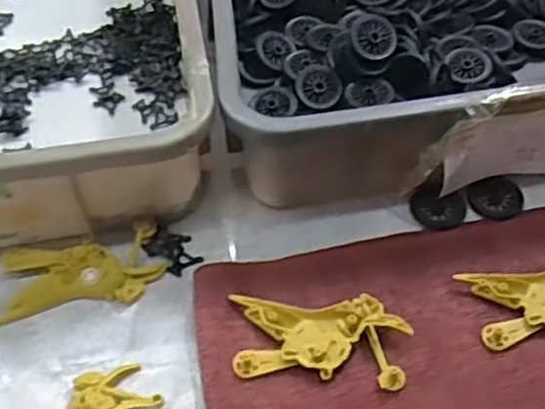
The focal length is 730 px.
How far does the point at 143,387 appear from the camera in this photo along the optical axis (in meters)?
0.433

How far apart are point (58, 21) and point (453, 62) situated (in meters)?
0.344

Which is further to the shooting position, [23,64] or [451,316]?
[23,64]

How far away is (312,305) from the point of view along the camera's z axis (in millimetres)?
458

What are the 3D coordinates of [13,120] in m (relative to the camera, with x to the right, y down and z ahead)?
(-0.199, -0.065, 0.560)

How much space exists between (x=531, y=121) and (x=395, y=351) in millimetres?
171

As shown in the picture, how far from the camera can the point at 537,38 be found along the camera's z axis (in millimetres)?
594

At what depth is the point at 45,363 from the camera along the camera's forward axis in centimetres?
44.6

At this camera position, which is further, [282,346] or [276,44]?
[276,44]

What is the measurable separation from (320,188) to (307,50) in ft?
0.482

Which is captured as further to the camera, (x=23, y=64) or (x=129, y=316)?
(x=23, y=64)

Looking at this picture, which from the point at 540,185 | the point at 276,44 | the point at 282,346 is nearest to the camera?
the point at 282,346

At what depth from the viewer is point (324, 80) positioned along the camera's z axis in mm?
559

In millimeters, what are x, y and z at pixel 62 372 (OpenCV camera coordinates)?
(-123, 98, 441)

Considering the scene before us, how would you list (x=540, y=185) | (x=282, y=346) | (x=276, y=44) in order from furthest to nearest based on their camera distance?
(x=276, y=44), (x=540, y=185), (x=282, y=346)

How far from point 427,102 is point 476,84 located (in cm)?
12.5

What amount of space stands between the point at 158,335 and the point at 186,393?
0.042 m

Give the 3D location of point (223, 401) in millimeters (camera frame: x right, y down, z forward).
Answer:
(-27, 110, 419)

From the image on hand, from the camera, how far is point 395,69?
21.28 inches

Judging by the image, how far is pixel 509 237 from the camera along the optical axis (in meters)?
0.483

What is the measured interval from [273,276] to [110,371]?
0.113 metres

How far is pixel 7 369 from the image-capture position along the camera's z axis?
44.4cm

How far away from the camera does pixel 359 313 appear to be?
1.452ft
